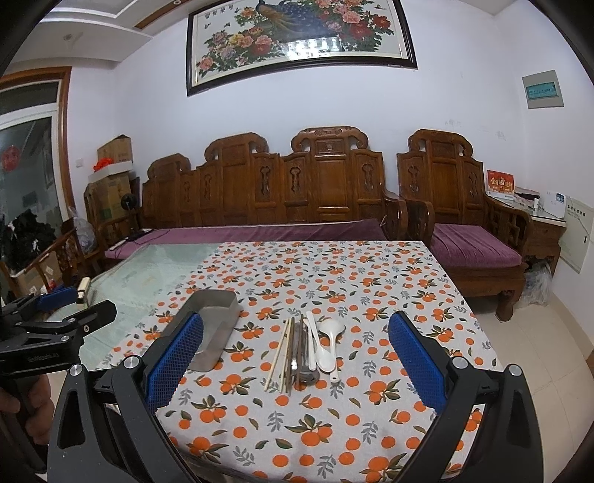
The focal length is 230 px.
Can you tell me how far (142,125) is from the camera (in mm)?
1625

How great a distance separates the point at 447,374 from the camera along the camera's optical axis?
2.36 inches

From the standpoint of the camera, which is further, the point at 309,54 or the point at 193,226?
the point at 193,226

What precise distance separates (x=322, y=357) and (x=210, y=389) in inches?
8.20

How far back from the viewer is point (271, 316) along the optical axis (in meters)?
0.512

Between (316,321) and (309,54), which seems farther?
(309,54)

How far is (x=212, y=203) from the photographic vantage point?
167.0cm

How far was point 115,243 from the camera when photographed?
1.497 m

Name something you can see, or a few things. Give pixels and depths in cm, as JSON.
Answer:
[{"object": "armchair", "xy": [460, 207], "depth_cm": 126.0}, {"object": "metal spoon", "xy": [306, 367], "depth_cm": 36.8}]

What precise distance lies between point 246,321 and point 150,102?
7.468ft

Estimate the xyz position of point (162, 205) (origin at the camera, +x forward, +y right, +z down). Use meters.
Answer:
(1.783, -1.198, -0.409)

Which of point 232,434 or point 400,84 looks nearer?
point 232,434

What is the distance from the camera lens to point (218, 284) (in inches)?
25.94

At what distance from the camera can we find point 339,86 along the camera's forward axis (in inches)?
49.39

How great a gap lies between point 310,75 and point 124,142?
6.135ft

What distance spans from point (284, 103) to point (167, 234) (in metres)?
1.332

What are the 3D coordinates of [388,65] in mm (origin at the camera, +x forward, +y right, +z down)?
(1105, 648, -1288)

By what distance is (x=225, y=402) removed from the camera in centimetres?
30.3
